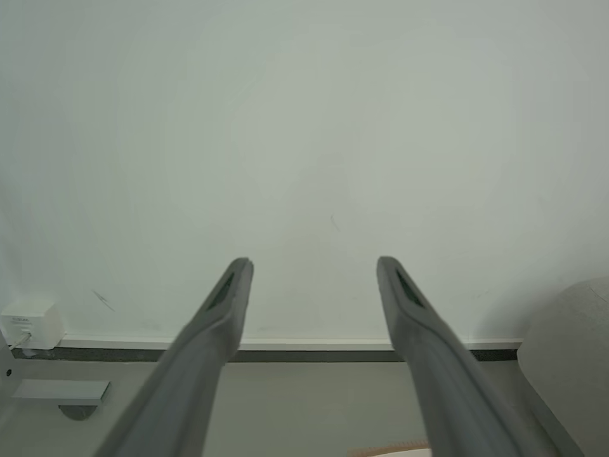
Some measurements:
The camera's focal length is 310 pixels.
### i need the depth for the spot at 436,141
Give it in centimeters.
54.7

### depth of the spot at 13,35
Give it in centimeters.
44.9

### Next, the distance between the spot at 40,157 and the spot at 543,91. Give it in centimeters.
86.9

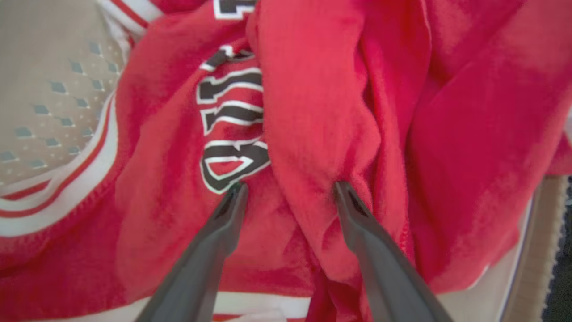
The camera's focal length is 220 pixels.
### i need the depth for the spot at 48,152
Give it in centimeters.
10.6

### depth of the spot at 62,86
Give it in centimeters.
9.9

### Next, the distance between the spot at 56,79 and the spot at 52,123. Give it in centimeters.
2.3

